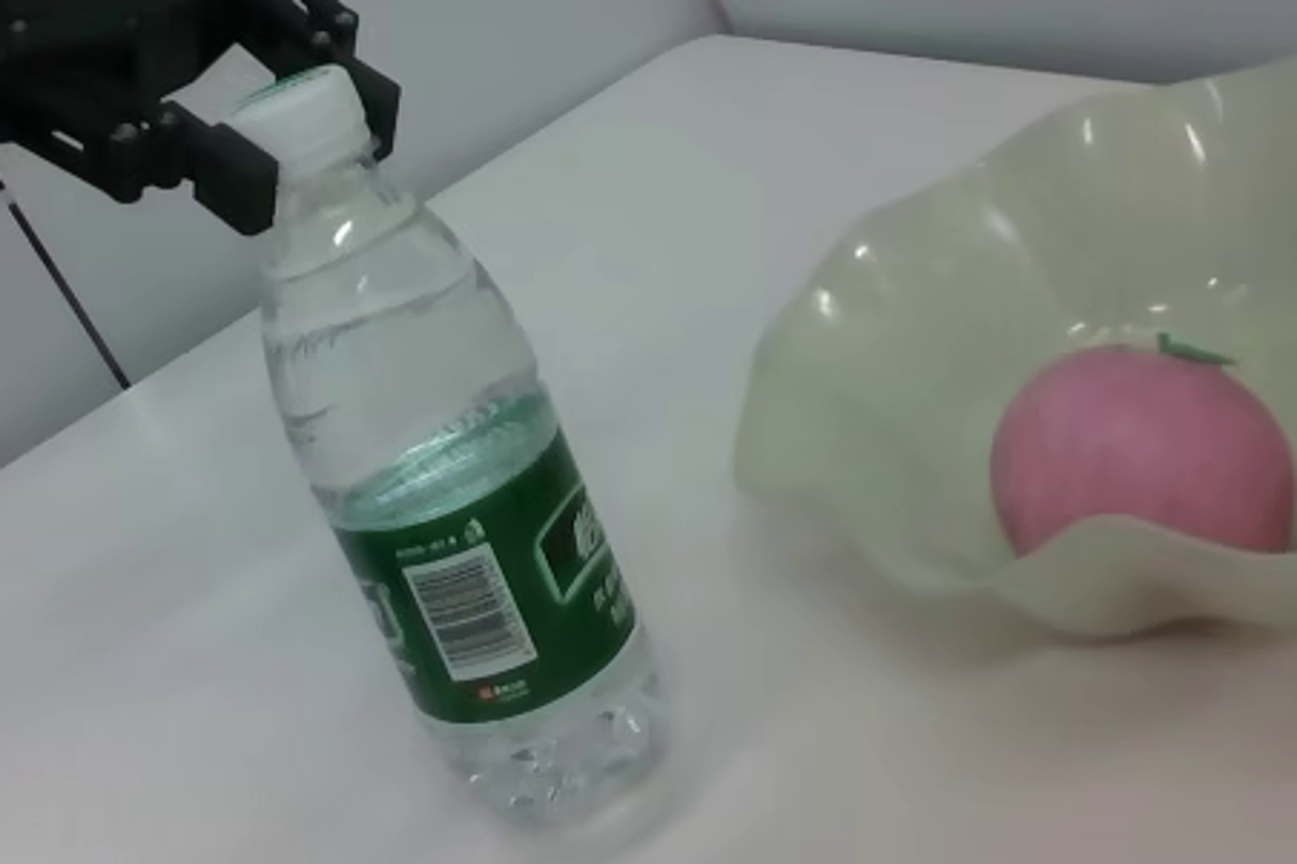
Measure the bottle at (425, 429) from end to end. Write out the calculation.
Real size ≈ 19.4 cm
Endpoints: (273, 86), (593, 805)
Size in pixels = √((593 - 273)² + (805 - 86)²) = 787 px
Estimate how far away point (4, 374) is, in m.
0.86
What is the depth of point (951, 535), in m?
0.45
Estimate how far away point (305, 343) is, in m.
0.39
